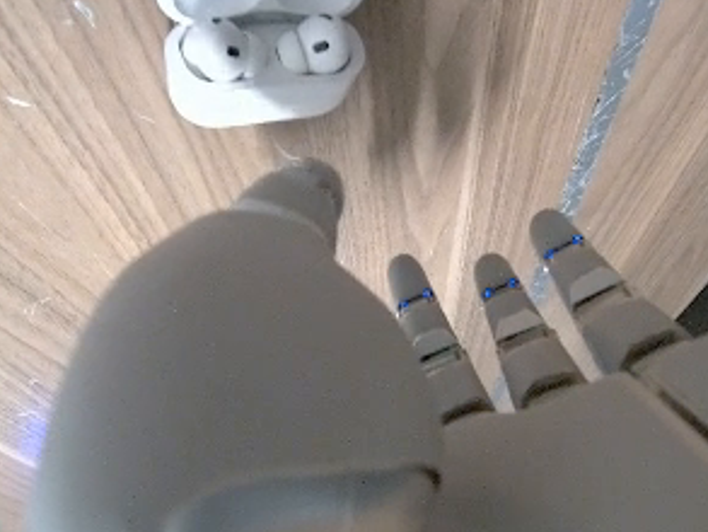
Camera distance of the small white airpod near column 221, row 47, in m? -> 0.150 m.
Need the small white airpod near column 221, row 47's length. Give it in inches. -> 0.9 in.
